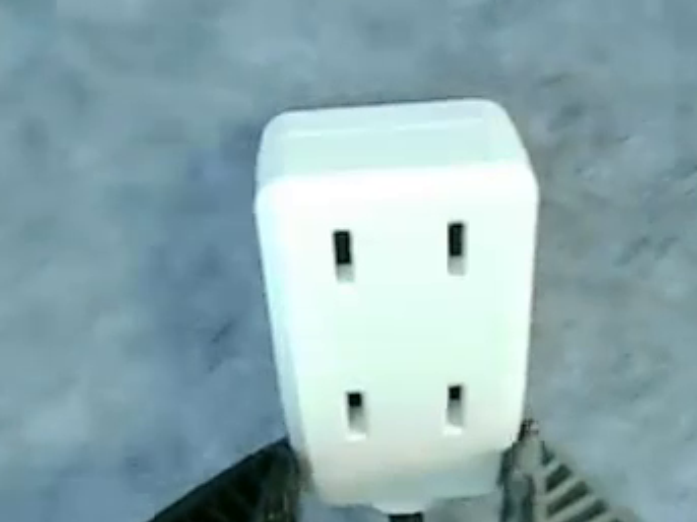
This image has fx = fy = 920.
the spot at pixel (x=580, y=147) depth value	14 cm
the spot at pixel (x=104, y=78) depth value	11 cm
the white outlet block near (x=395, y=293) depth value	11 cm
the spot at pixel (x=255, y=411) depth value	14 cm
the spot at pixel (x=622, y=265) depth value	15 cm
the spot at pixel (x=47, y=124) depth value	11 cm
